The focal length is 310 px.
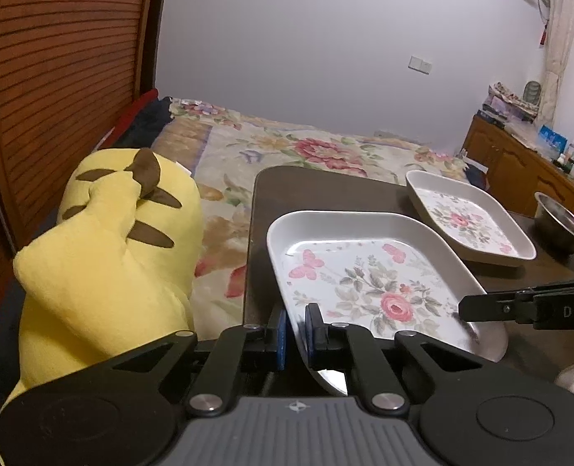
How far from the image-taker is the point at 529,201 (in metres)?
1.42

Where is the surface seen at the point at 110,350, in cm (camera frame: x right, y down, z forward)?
(-14.8, 9.6, 21.3)

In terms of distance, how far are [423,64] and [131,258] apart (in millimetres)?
2226

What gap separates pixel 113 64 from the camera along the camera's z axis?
70.5 centimetres

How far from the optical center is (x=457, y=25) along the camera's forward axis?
1574 mm

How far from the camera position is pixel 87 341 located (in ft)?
0.68

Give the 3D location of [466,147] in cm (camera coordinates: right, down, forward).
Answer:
(141.9, -68.9, 210.1)

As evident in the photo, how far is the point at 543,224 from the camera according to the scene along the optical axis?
334 millimetres

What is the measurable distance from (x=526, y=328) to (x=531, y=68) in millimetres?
2737

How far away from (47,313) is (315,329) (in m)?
0.24

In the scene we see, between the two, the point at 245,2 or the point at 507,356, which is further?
the point at 245,2

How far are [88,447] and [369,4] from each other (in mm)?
2210

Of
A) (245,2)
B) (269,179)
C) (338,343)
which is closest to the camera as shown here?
(338,343)

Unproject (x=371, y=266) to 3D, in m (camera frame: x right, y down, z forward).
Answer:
(0.060, 0.024, 0.214)

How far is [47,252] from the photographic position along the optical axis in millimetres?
218

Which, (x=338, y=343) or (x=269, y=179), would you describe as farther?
(x=269, y=179)

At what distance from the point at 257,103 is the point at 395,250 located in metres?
1.96

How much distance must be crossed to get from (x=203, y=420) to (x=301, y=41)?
2090 mm

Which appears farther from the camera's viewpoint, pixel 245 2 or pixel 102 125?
pixel 245 2

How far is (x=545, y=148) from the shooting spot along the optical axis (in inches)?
55.92

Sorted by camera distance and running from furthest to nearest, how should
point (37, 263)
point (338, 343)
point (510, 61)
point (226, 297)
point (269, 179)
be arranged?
point (510, 61) > point (226, 297) > point (269, 179) > point (37, 263) > point (338, 343)

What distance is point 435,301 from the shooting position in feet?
0.65

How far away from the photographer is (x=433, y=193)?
13.75 inches
